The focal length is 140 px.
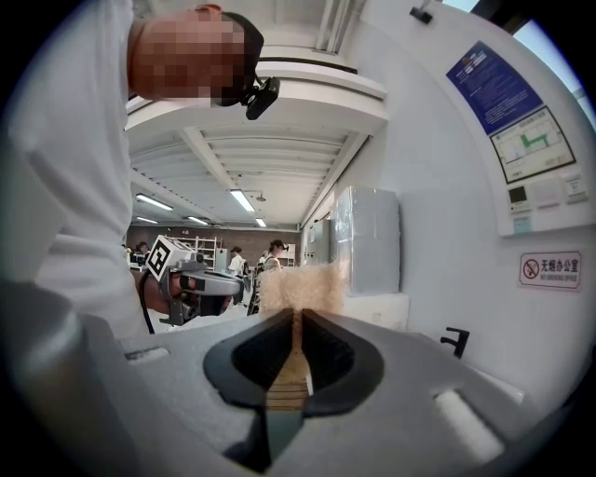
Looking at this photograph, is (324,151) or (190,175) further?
(190,175)

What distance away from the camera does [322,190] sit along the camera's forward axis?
272.9 centimetres

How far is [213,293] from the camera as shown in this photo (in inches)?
7.35

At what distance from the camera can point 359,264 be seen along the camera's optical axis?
0.779m

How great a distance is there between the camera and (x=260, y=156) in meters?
1.972

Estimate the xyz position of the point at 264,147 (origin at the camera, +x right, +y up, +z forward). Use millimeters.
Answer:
(-479, 1268, 1759)

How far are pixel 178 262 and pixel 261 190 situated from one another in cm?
305.8

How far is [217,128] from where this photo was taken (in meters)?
1.315

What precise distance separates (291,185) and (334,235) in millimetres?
2191

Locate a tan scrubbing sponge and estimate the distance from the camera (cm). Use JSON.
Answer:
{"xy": [303, 285], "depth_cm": 11.7}

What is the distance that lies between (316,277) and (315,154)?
218.4 centimetres

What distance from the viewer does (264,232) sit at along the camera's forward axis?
200.07 inches

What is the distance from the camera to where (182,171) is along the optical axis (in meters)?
2.190

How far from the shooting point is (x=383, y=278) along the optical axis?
0.780m

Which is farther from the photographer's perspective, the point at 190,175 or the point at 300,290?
the point at 190,175

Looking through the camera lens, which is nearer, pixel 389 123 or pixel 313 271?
pixel 313 271

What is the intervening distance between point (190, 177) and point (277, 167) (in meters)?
1.950

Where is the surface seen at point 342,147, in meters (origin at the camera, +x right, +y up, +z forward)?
(0.576, 1.202, 1.651)
